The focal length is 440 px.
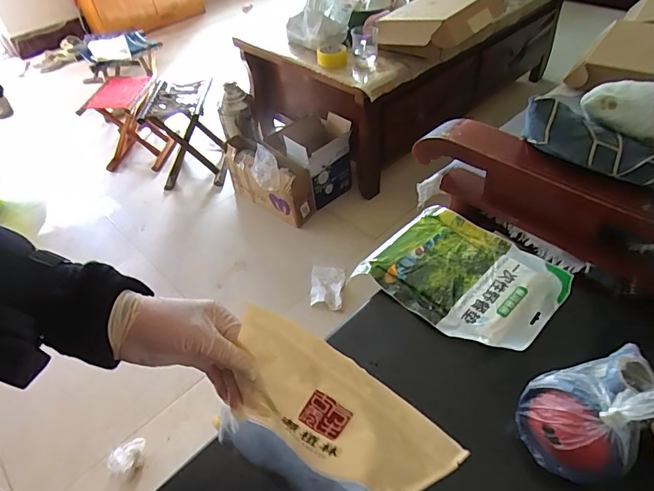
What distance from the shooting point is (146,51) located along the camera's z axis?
231.2cm

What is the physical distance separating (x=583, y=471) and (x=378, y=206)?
1237 millimetres

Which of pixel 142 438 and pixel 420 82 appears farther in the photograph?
pixel 420 82

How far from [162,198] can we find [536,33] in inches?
72.65

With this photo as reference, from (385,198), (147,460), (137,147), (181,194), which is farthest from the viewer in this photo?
(137,147)

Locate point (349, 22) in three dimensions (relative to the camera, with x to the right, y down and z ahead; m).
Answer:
(0.086, -0.835, 1.645)

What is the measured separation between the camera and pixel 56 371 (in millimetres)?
1161

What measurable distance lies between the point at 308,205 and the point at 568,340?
3.158ft

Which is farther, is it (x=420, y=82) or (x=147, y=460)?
(x=420, y=82)

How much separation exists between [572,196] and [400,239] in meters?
0.337

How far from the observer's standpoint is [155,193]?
77.83 inches

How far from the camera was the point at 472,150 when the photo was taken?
0.931m

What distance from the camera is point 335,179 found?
1678mm

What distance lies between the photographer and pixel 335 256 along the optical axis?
164.6cm

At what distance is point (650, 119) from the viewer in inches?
30.07

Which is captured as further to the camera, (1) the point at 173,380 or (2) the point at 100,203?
(2) the point at 100,203

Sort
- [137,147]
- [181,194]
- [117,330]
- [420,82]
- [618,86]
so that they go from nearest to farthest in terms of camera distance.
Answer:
[117,330]
[618,86]
[420,82]
[181,194]
[137,147]

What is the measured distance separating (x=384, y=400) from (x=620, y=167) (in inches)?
27.58

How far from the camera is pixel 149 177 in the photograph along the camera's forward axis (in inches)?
79.76

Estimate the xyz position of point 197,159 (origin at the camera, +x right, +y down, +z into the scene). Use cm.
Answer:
(-57.0, -37.8, 193.3)

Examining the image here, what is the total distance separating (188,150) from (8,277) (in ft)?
5.435

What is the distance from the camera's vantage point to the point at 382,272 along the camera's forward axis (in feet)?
2.551

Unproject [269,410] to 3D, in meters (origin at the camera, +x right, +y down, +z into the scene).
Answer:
(-0.052, 0.149, 0.398)
